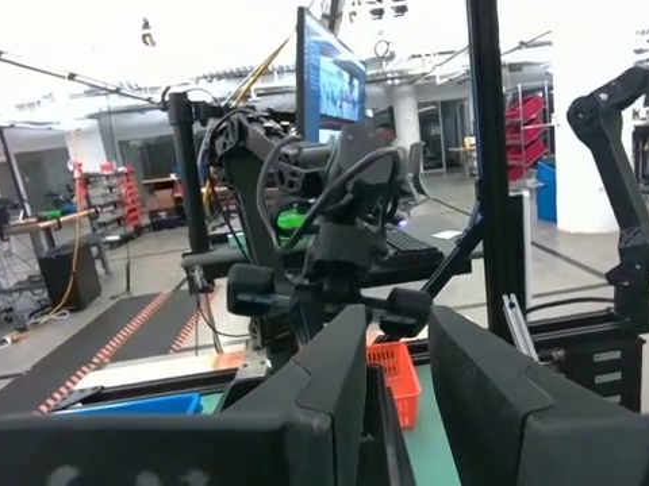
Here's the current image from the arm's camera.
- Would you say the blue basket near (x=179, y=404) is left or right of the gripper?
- My answer: left.
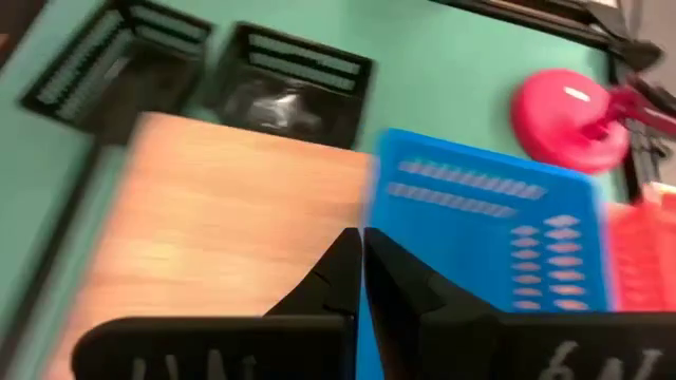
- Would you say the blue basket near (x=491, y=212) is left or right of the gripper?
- My answer: right.
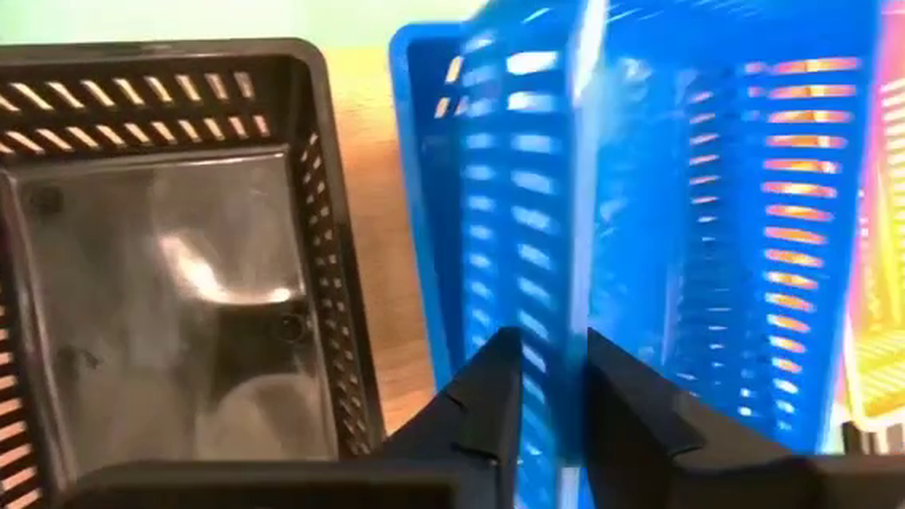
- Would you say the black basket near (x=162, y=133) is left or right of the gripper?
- My answer: left.
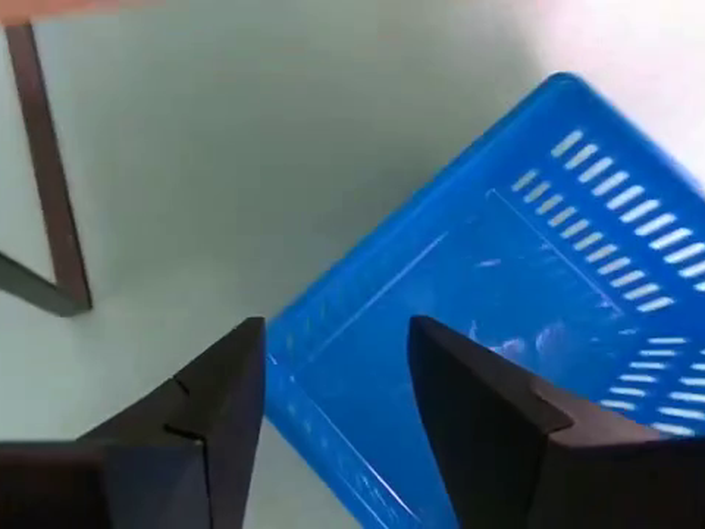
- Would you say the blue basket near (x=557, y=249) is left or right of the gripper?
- My answer: right.
